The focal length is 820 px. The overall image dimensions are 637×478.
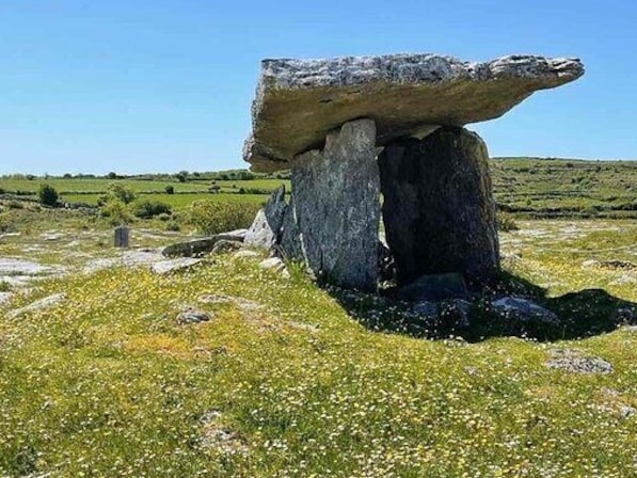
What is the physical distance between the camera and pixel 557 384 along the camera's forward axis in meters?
13.1

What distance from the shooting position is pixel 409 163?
79.7 feet

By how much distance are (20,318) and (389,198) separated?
37.4 ft

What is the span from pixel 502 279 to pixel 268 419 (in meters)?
13.2

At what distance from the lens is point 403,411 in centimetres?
1129

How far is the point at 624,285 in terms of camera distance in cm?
2337

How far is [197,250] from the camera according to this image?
28.4 metres

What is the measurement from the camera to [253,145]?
23310 millimetres

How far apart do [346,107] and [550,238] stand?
35.1 m

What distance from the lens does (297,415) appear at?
1121 cm

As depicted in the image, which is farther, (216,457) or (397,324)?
(397,324)

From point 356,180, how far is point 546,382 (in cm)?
871

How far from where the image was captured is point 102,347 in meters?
14.7

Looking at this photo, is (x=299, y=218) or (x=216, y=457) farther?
(x=299, y=218)

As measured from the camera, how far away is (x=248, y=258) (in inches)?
891

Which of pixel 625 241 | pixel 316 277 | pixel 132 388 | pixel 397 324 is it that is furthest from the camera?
pixel 625 241

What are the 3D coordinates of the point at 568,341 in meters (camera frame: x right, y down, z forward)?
(4.98, 2.05, 16.28)

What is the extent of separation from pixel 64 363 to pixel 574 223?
6285 cm

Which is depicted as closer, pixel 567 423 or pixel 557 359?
pixel 567 423

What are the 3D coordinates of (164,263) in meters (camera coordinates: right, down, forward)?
(-4.47, 0.69, 23.76)

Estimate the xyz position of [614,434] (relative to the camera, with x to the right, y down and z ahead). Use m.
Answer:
(3.86, 2.56, 10.70)

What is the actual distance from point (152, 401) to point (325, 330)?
4703mm

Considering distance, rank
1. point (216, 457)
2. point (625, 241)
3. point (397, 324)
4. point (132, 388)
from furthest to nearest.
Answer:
point (625, 241) → point (397, 324) → point (132, 388) → point (216, 457)
